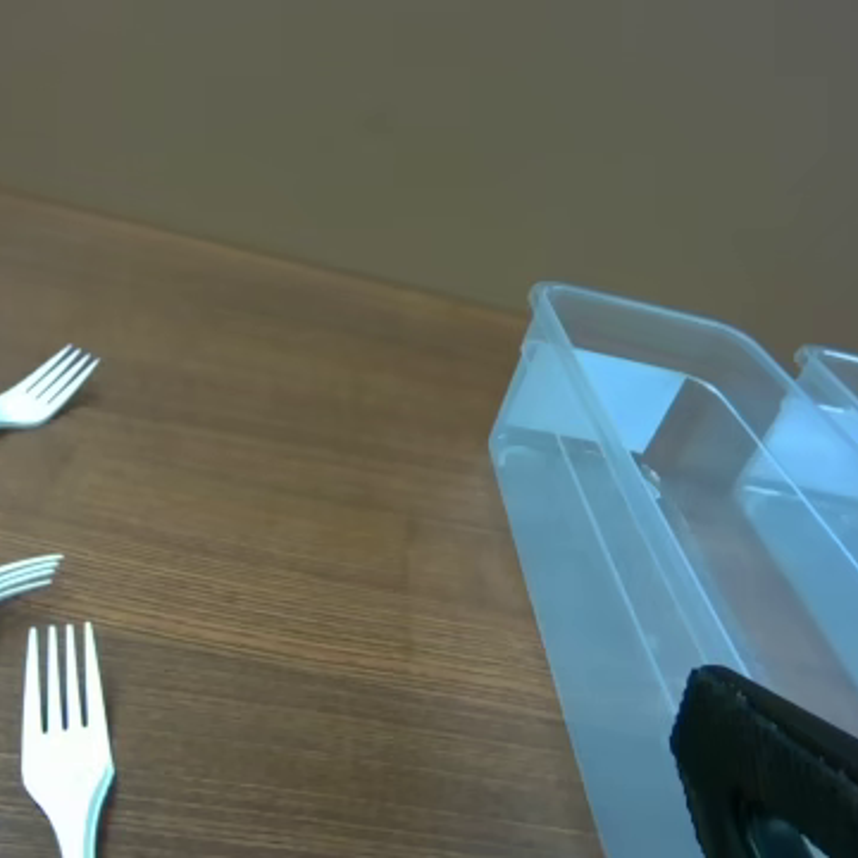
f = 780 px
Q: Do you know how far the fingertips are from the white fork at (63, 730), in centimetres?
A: approx. 18.5 centimetres
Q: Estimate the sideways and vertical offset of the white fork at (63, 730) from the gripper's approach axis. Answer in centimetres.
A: 8.2 centimetres left, 12.4 centimetres down
